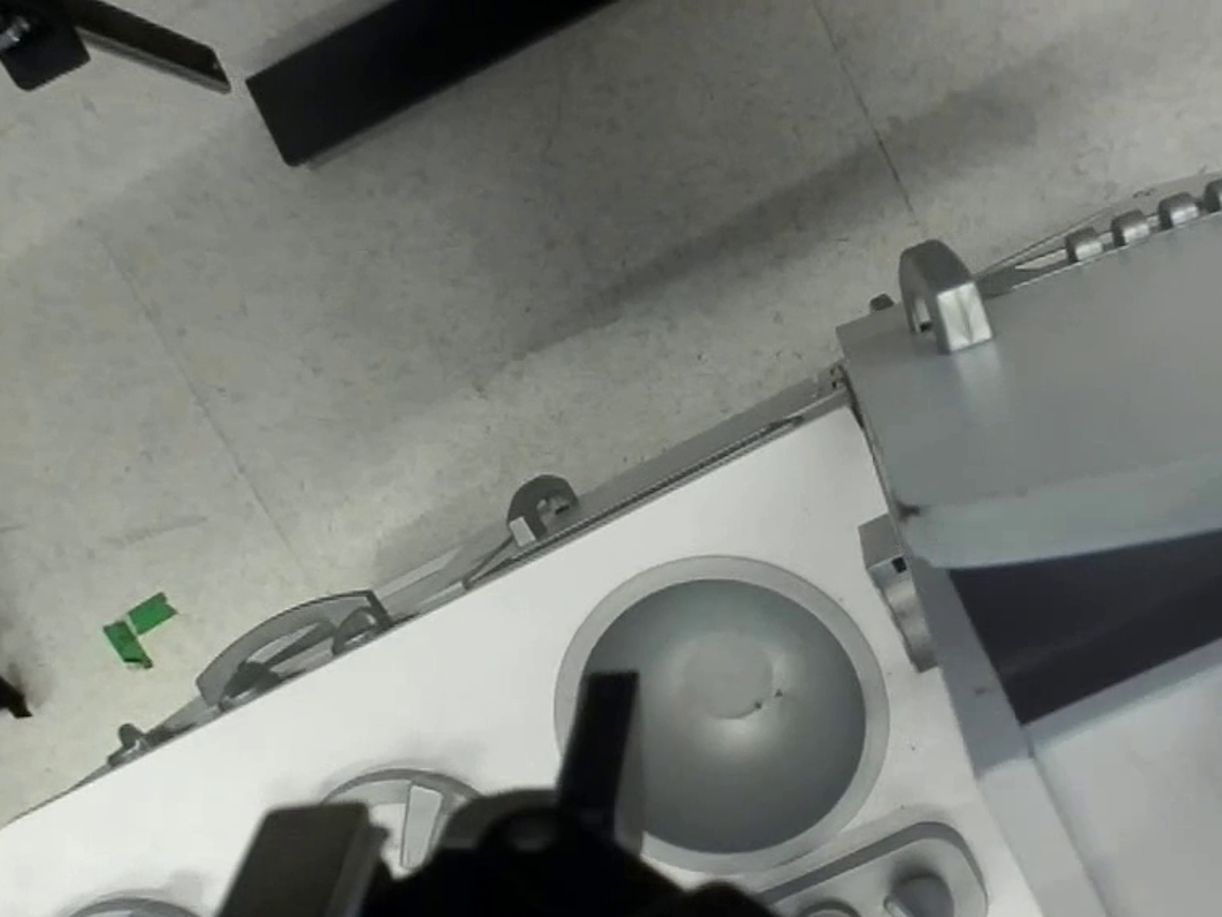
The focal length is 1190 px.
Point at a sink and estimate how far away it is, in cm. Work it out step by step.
Location: (757, 730)
Endpoints: (627, 585), (828, 840)
Span in the image = sqrt((828 - 627)^2 + (840 - 585)^2) = 325 px
Real span ≈ 17.3 cm
Depth = focal length * real span / span in the image = 1190 * 17.3 / 325 = 63.3 cm
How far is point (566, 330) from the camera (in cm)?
101.4
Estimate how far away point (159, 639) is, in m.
1.094
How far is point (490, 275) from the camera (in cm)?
100.4
